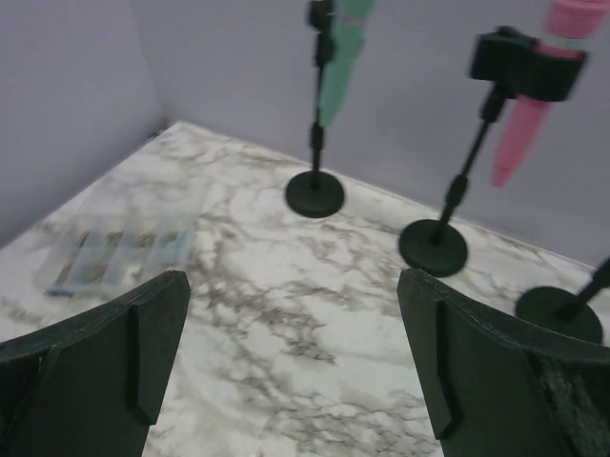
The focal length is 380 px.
Query: fingertips to the pink mic, forward component along the approach axis only? Use a full sentence.
Result: The remaining forward travel before the fingers are even with the pink mic is 24.2 centimeters.
Query: How far do the fingertips need to slide left or right to match up with the pink mic? Use a full sentence.
Result: Lining my fingers up with the pink mic takes a sideways move of 22.4 centimeters to the right.
